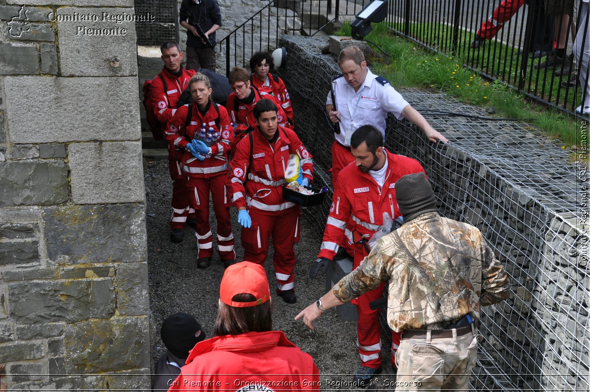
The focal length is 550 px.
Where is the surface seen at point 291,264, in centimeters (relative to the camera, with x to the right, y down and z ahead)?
(-3, 66, 538)

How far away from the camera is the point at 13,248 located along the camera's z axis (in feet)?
11.5

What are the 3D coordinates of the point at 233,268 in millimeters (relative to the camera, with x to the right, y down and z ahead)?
(-280, 332, 2543)

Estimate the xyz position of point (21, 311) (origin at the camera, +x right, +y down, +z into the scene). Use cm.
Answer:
(-177, 75, 359)

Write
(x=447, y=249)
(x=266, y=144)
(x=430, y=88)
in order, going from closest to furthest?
(x=447, y=249) → (x=266, y=144) → (x=430, y=88)

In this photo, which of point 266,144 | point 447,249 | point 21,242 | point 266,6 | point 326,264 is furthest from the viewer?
point 266,6

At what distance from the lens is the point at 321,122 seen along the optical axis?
7414mm

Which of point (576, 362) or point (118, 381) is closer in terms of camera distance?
point (576, 362)

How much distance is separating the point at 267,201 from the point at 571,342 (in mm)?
2876

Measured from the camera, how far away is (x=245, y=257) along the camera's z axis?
215 inches

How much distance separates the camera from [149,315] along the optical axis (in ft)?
12.9

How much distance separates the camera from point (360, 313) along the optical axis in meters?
4.27

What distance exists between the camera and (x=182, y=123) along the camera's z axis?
5809 mm

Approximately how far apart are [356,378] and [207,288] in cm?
192

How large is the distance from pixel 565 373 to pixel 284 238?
286 cm

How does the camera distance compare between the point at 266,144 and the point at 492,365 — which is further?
the point at 266,144

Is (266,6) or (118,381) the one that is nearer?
(118,381)

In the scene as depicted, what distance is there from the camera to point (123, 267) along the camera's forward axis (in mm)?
3682

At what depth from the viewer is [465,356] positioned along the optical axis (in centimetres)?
294

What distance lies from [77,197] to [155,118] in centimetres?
338

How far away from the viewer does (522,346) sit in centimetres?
345

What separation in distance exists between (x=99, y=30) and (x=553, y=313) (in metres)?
3.12

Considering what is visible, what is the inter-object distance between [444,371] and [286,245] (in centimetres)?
261
